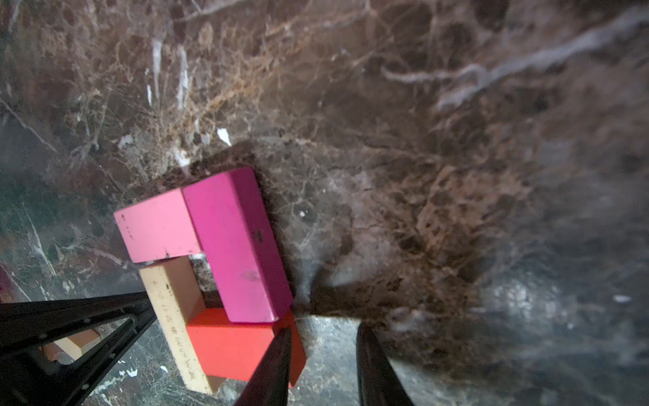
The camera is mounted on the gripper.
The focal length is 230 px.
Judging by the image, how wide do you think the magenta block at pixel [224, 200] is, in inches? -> Approx. 1.2 inches
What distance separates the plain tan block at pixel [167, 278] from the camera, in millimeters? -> Approx. 119 millimeters
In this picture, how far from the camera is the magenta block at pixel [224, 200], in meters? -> Approx. 0.089 meters
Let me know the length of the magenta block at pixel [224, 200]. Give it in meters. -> Approx. 0.059 meters
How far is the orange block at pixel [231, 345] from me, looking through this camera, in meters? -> Approx. 0.109 meters
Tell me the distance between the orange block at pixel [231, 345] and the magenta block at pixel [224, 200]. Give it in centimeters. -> Approx. 6.7 centimeters
